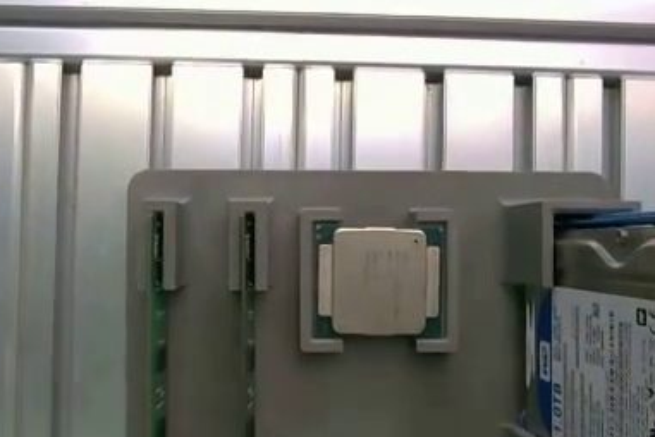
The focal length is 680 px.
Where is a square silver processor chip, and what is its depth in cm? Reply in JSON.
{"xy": [380, 264], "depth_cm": 27.4}
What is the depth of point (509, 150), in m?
0.297
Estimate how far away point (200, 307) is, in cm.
28.6
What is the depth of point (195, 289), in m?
0.286
